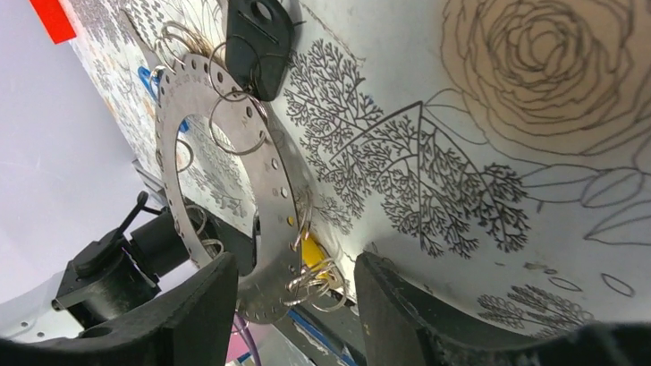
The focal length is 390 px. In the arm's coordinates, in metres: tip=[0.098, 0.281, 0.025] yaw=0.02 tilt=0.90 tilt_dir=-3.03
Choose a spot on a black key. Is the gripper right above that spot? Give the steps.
Black key: pixel (260, 40)
Going straight down, the gripper lands at: (338, 232)
Error right in the picture ≈ -0.039 m
Error up in the picture ≈ 0.067 m
Picture right, in the arm's axes = (cos(yaw), sin(yaw)) = (cos(0.02), sin(0.02)) = (1.000, 0.020)
Picture up, in the arm's axes = (-sin(yaw), cos(yaw)) = (-0.020, 1.000)
Move = error right × picture right + error up × picture up = -0.039 × (1.000, 0.020) + 0.067 × (-0.020, 1.000) = (-0.040, 0.066) m
Goal = tip + move = (0.098, 0.281) + (-0.040, 0.066) = (0.058, 0.347) m
Distance to move = √((-0.040)² + 0.066²) = 0.077 m
Lined up (within 0.02 m)? 0.077 ≥ 0.02, so no
